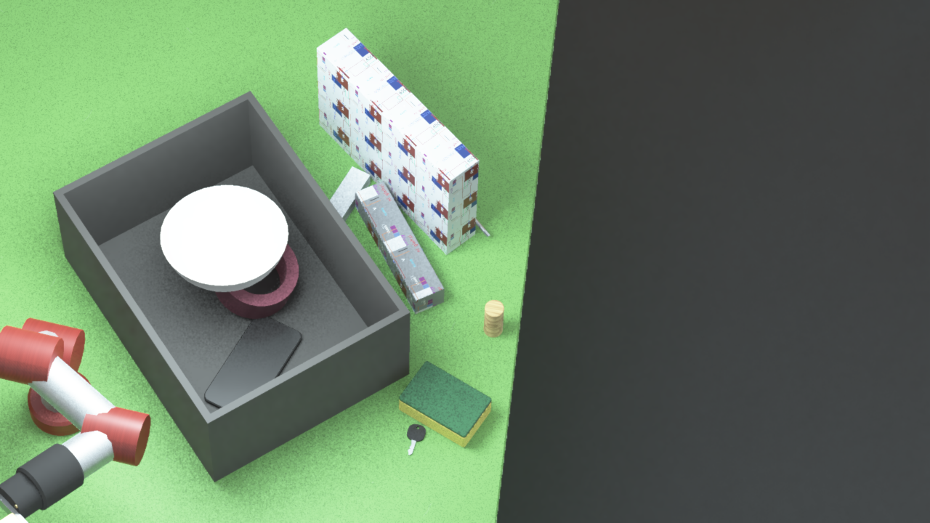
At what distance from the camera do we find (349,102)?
393.6 centimetres

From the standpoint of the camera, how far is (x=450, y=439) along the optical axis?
12.605 feet

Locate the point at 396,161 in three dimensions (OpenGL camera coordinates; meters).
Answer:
(-0.092, 0.134, -3.927)

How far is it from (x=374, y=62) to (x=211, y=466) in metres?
0.587

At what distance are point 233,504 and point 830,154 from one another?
1456mm

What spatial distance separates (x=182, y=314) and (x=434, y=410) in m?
0.376

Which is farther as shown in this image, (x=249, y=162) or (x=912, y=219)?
(x=912, y=219)

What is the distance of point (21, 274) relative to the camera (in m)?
3.951

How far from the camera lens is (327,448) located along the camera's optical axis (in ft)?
12.570

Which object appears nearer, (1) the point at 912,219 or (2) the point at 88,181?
(2) the point at 88,181

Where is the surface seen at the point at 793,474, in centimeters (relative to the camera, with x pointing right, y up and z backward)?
(50.8, -33.0, -452.4)

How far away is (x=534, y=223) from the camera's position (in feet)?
15.549

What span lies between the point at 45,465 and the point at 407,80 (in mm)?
892

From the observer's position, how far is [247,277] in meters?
3.846

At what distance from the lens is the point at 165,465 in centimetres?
381.3

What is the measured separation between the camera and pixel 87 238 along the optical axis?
12.419 feet

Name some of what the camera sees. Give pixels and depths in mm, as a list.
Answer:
- cylinder (493, 318): 3874 mm
- bowl (224, 237): 3887 mm

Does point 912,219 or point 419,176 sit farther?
point 912,219
